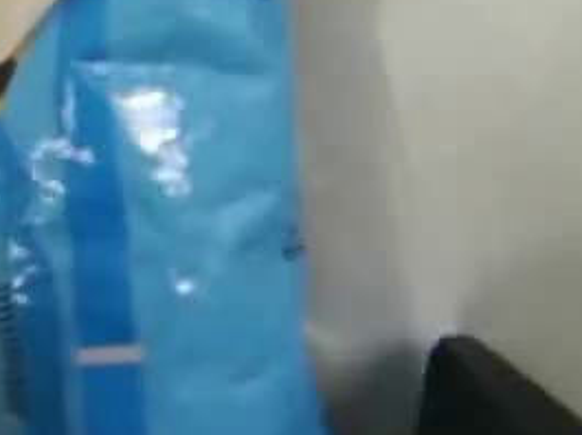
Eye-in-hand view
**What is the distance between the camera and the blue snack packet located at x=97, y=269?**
109 millimeters

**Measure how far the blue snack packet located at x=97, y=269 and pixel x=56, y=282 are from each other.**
5 millimeters

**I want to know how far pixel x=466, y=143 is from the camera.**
115 millimeters

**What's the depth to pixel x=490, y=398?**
106 millimeters

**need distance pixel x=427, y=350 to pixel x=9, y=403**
46 millimeters

